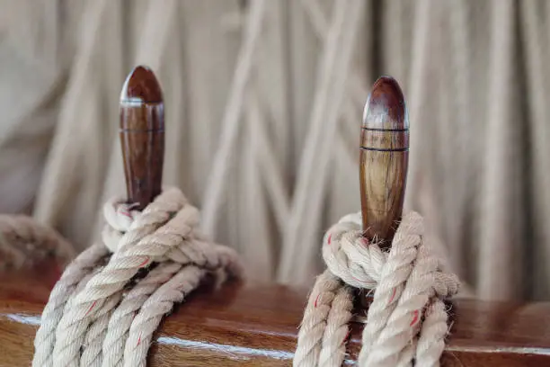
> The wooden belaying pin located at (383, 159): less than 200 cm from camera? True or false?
True.
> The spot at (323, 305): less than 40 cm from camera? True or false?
False.
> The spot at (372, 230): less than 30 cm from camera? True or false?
False.
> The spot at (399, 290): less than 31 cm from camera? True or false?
False.
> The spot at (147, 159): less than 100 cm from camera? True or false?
True.
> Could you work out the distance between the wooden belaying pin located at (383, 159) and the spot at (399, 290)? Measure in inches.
4.1
